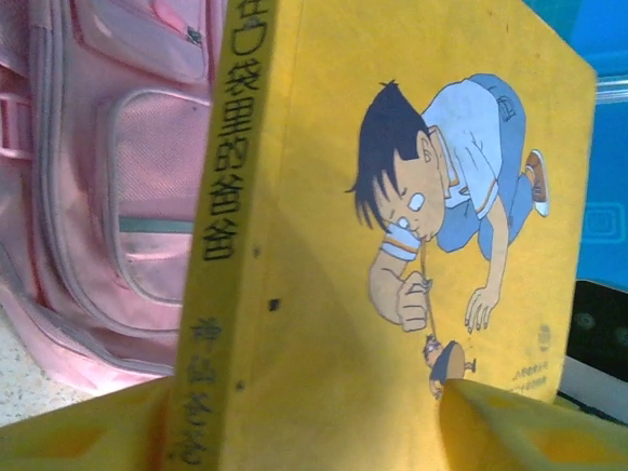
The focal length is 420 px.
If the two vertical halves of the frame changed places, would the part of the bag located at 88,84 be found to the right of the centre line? Yes.
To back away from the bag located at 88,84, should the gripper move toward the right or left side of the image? Right.
